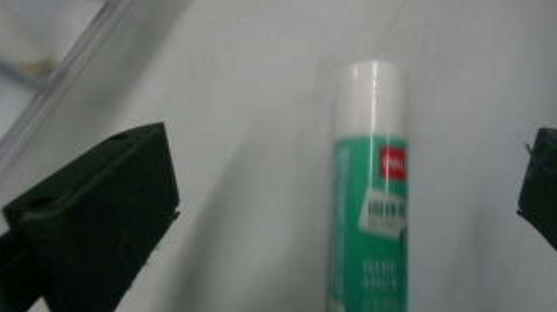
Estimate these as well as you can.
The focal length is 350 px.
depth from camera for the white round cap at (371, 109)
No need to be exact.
0.11 metres
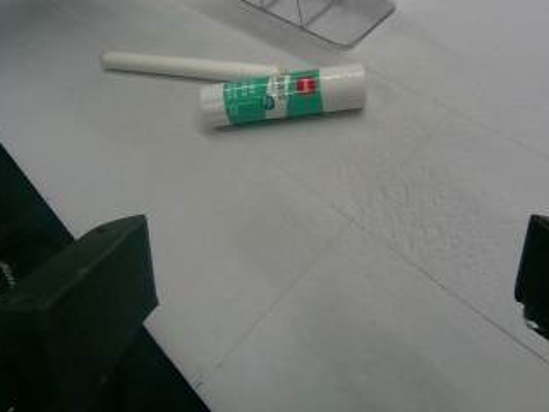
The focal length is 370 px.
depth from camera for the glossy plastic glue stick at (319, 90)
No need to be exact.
0.21 metres
